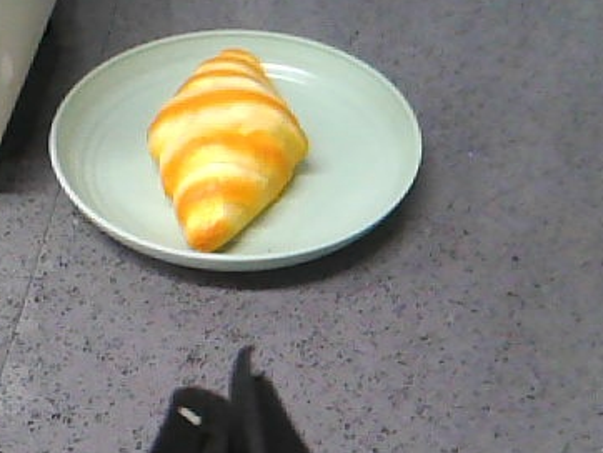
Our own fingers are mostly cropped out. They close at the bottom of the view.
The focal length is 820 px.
| the pale green plate at [357, 172] depth along approach from the fingertips (centimeters) | 32.6 |
| the bread at [227, 142] offset from fingertips along pointing direction (centimeters) | 29.2 |
| L/R of the pale green plate at [357, 172] w.r.t. gripper | right |
